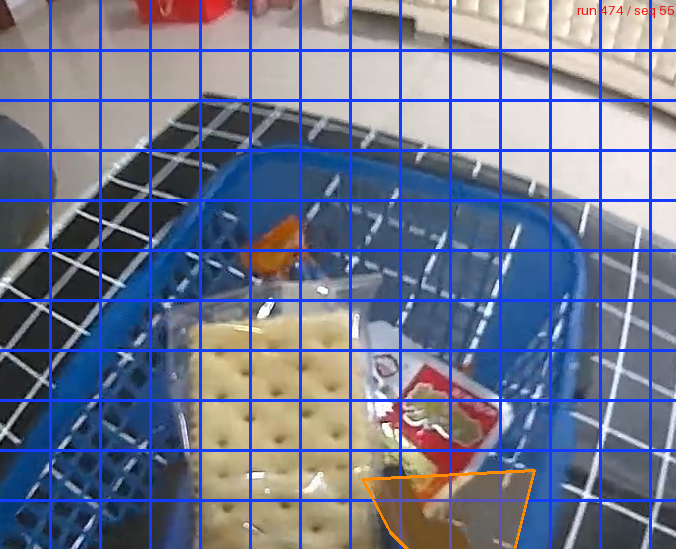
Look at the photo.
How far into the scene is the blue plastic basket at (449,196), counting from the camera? 22.7 centimeters
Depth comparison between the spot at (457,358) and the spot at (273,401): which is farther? the spot at (457,358)
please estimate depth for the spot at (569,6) 118.4 centimeters
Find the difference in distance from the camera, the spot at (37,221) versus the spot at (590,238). 28.4 centimeters
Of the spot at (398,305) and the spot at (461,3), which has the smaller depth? the spot at (398,305)
